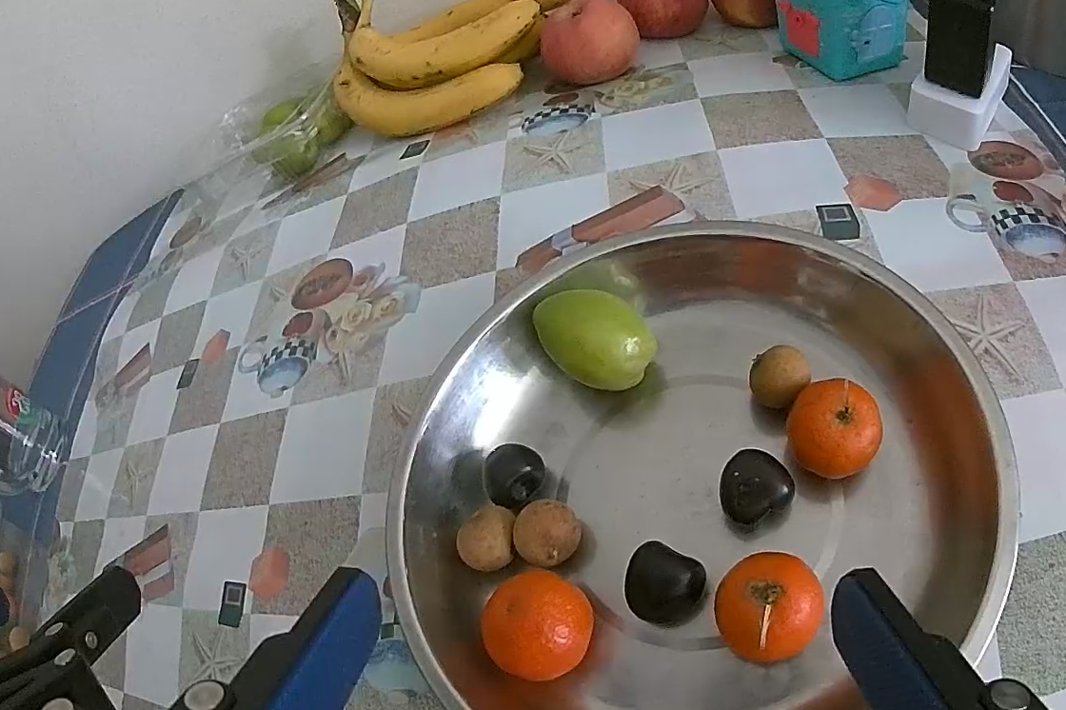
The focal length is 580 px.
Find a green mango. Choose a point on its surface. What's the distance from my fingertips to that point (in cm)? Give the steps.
Where the fingertips would meet: at (606, 573), depth ≈ 12.9 cm
Green mango: at (596, 340), depth ≈ 23.5 cm
Ahead = object depth - fingertip depth = 23.5 - 12.9 = 10.6 cm
Right of the fingertips ≈ -0.3 cm
Down from the fingertips ≈ -6.6 cm
Total distance = √(ahead² + right² + down²) = √(10.6² + (-0.3)² + (-6.6)²) = 12.5 cm
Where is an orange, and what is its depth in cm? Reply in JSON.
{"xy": [769, 608], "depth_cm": 16.9}
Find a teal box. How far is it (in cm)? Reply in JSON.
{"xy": [838, 7], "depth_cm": 27.8}
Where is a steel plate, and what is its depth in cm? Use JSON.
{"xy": [938, 368], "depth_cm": 19.8}
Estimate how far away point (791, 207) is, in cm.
28.3
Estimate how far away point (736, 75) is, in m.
0.353
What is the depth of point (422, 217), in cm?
35.3
